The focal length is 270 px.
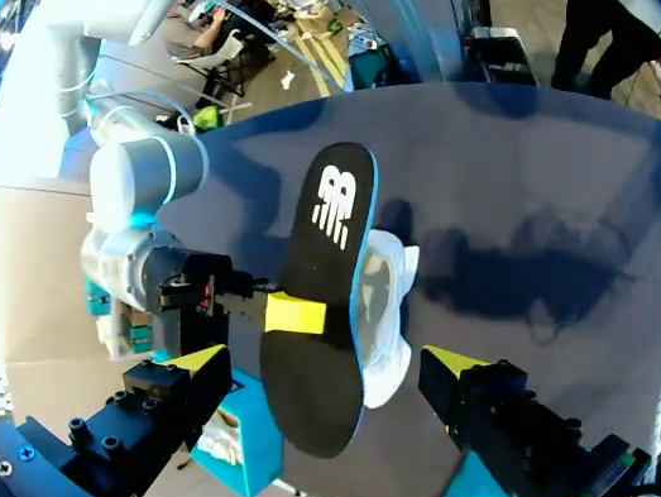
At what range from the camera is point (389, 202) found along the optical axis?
43.5 cm

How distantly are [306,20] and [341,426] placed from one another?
195.0 cm

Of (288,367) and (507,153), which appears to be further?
(507,153)

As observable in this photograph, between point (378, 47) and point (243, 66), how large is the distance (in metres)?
1.457

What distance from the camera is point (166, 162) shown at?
0.285 meters

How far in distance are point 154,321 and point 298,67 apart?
172.7 centimetres

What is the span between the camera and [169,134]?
307 millimetres

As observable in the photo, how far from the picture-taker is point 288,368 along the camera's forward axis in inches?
7.64

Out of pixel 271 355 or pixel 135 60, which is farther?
pixel 135 60

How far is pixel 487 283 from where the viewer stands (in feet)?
1.165

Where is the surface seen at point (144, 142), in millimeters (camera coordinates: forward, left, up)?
(265, 240, 138)

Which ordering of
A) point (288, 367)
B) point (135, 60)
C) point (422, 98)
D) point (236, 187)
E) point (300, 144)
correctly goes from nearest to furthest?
point (288, 367)
point (422, 98)
point (300, 144)
point (236, 187)
point (135, 60)

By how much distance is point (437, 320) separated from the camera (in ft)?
1.278

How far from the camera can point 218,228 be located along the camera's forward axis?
0.645 metres

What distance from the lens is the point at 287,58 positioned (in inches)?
62.40

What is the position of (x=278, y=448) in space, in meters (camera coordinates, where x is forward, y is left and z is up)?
(0.509, 0.124, -0.485)

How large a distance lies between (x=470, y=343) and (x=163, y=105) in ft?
7.808
